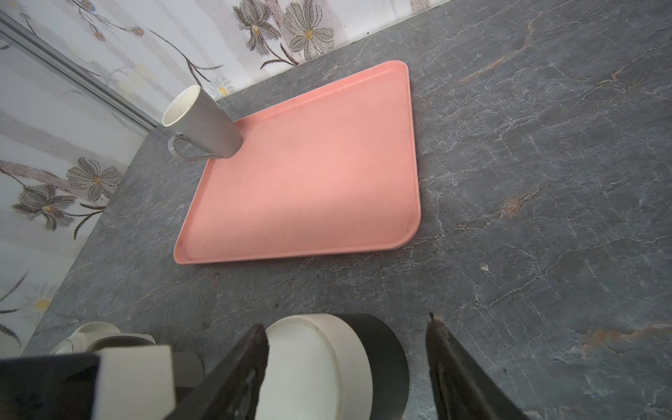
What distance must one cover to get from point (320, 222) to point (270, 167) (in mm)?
147

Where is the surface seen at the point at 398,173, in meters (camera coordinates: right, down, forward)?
(0.062, -0.031, 0.272)

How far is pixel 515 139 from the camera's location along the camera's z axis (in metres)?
0.236

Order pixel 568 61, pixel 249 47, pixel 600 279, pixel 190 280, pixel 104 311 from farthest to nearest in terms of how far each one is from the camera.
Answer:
pixel 249 47
pixel 104 311
pixel 190 280
pixel 568 61
pixel 600 279

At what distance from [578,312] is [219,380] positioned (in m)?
0.224

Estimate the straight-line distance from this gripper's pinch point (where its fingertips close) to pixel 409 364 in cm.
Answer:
13.6

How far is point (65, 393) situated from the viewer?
7.4 centimetres

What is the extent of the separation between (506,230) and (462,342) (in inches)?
3.75

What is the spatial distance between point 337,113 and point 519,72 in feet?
0.750

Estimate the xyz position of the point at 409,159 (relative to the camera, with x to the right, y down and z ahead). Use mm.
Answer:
(74, -46, 274)

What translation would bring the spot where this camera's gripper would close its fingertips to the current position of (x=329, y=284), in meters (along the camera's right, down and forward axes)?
(-0.016, 0.033, 0.160)

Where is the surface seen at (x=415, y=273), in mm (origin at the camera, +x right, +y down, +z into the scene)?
(66, 63, 222)

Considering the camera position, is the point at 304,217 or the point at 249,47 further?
the point at 249,47

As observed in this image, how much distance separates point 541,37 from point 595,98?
103 millimetres

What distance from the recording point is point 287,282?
0.909ft

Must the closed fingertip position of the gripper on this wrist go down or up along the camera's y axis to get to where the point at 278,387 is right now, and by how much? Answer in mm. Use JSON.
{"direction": "down", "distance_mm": 47}

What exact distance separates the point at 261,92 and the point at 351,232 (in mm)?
401

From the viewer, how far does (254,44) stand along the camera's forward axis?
51.9cm

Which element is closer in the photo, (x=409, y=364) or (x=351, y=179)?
(x=409, y=364)

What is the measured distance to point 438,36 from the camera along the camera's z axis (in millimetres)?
349

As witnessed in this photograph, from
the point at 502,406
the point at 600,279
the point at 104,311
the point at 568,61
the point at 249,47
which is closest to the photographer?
the point at 502,406

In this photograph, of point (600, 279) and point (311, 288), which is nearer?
point (600, 279)

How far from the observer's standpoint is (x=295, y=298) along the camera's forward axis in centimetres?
26.4

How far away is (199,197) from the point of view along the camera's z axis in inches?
16.54

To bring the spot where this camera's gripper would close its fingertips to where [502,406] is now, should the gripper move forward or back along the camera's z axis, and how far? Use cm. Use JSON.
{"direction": "back", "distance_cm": 3.3}

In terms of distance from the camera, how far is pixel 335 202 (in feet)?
0.963

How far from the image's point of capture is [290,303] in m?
0.264
